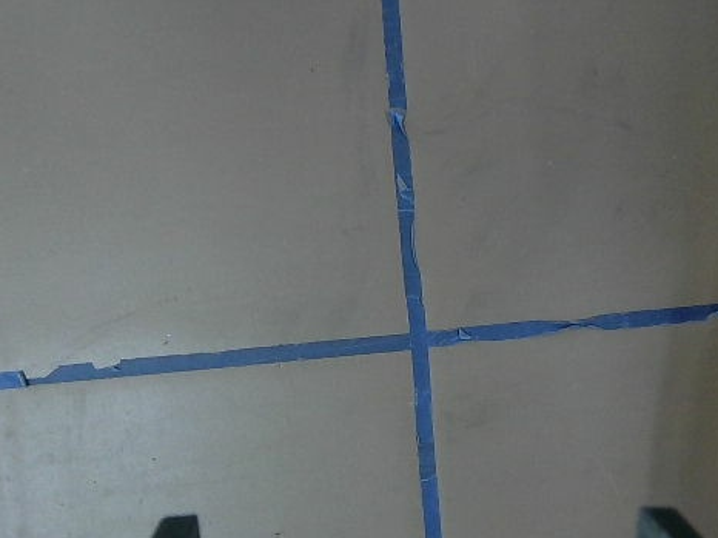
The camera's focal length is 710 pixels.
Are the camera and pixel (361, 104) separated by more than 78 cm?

No.

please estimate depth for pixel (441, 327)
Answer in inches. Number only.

16.6

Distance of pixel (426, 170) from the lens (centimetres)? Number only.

41.2

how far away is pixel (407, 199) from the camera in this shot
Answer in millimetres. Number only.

413

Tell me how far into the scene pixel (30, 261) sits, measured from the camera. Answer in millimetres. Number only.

410

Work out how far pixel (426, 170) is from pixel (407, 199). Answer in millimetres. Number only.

20

